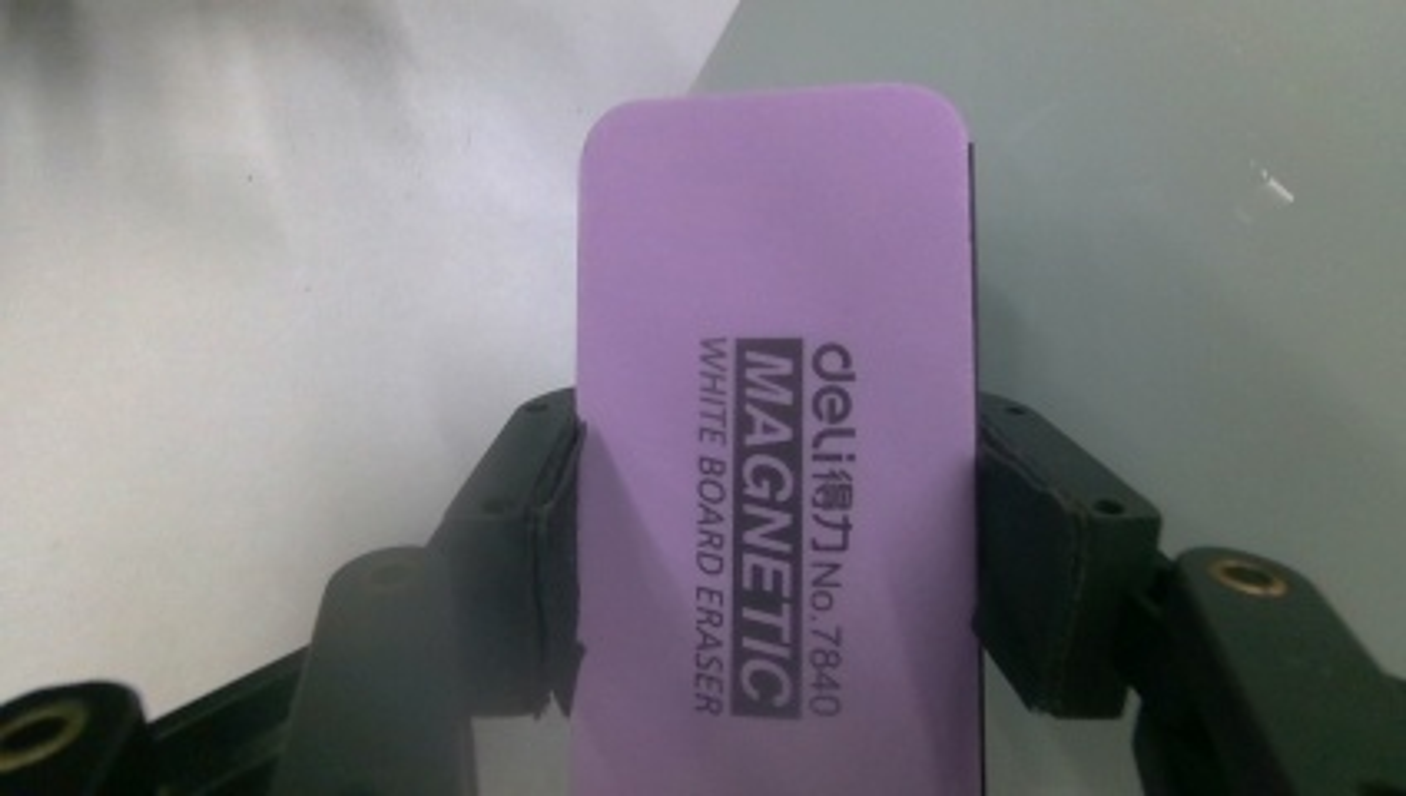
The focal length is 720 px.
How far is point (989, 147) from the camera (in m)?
0.12
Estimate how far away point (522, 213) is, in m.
0.22
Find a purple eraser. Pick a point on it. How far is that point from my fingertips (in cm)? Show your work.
Where the fingertips would meet: pixel (758, 439), depth: about 11.2 cm
Purple eraser: pixel (777, 681), depth: about 7.5 cm
Forward = object depth - fingertip depth = 7.5 - 11.2 = -3.7 cm
Right of the fingertips: about -0.1 cm
Down from the fingertips: about 2.3 cm
Straight-line distance = sqrt(forward^2 + right^2 + down^2) = sqrt((-3.7)^2 + (-0.1)^2 + 2.3^2) = 4.4 cm
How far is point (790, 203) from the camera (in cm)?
8.1
